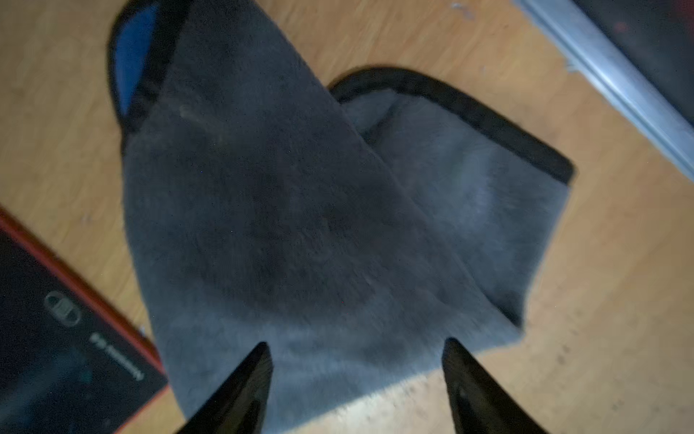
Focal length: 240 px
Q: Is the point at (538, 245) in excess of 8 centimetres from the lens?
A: yes
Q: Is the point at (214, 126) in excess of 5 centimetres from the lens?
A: yes
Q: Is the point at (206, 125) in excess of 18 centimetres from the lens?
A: no
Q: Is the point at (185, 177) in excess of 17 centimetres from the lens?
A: no
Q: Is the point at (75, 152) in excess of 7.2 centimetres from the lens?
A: yes
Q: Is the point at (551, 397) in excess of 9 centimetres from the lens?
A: yes
